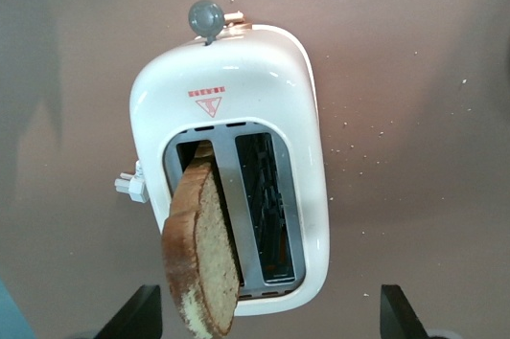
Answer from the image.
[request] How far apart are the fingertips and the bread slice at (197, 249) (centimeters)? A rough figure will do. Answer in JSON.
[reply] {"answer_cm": 7}
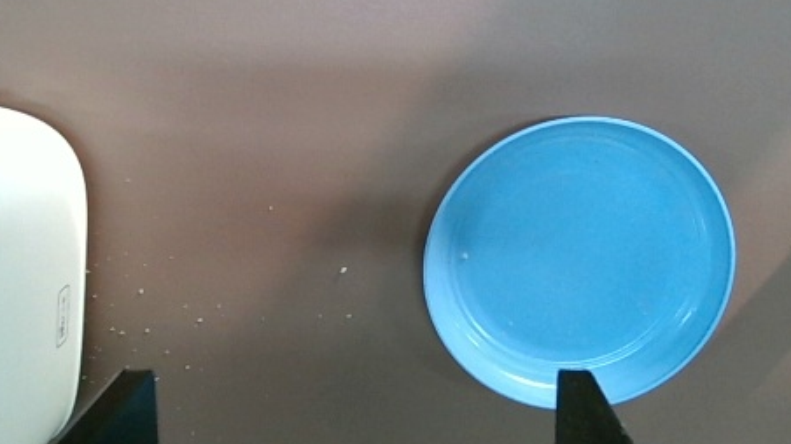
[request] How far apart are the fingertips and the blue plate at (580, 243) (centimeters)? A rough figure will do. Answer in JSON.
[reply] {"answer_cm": 31}
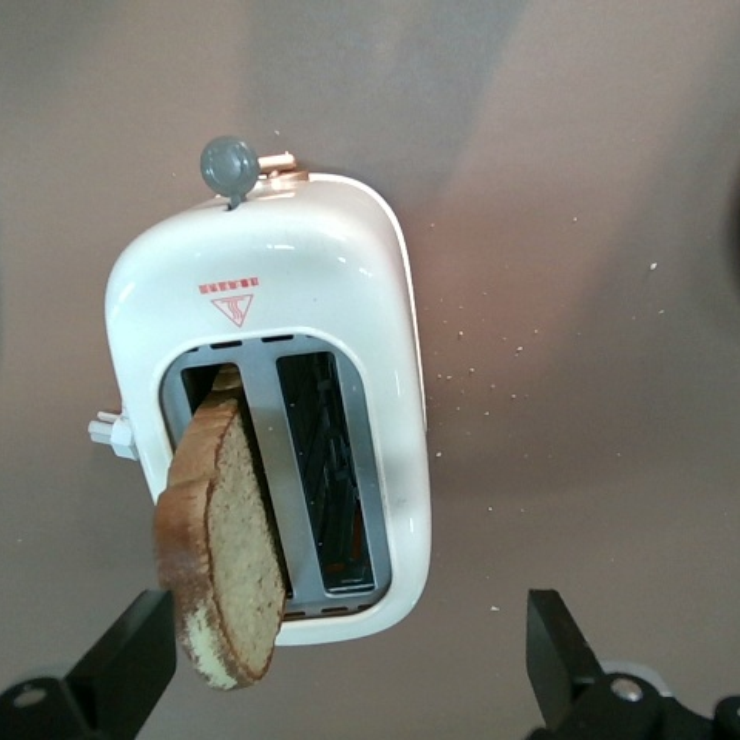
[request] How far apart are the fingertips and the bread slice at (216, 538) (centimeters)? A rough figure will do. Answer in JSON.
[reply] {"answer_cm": 8}
